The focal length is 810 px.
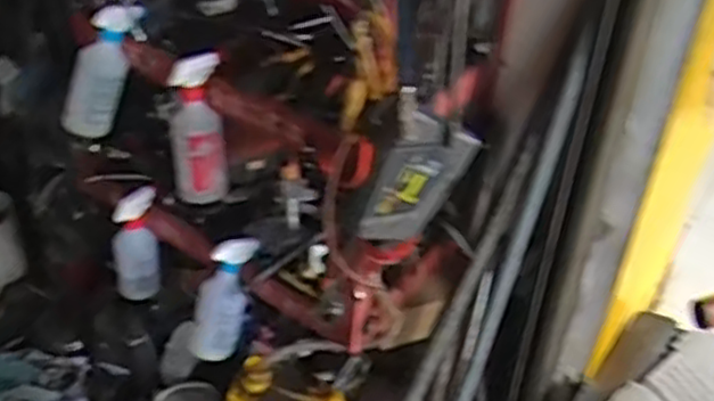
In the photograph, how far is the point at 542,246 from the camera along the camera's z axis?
1358mm

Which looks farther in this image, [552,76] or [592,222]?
[592,222]

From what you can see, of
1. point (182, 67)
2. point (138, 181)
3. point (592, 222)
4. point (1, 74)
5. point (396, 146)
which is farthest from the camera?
point (1, 74)

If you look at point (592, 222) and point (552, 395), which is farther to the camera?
point (552, 395)

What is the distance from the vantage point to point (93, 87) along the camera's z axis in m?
1.290

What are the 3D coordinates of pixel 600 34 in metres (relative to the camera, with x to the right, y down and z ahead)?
(0.343, -0.233, 1.134)

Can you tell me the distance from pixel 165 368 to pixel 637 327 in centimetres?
95.5

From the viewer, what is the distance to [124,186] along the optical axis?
1.595 meters

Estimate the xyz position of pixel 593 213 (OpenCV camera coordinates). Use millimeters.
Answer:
(403, 22, 1378)

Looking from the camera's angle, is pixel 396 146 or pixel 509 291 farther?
pixel 509 291

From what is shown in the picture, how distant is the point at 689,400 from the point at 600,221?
0.434 meters

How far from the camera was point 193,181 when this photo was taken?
1253mm

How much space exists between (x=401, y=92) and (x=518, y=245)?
21.21 inches

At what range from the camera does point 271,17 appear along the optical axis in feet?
4.729

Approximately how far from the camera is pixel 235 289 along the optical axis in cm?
135.9

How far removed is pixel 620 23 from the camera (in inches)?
43.73

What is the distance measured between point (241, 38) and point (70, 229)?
0.594m

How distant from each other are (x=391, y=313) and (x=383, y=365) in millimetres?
292

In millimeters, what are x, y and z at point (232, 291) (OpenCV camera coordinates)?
(-206, 151, 1359)

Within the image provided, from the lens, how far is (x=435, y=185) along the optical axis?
1061 mm

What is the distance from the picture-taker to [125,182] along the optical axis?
1568 mm

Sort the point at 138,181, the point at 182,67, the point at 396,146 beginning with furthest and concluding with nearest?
the point at 138,181, the point at 182,67, the point at 396,146

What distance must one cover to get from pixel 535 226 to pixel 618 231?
18.6 centimetres
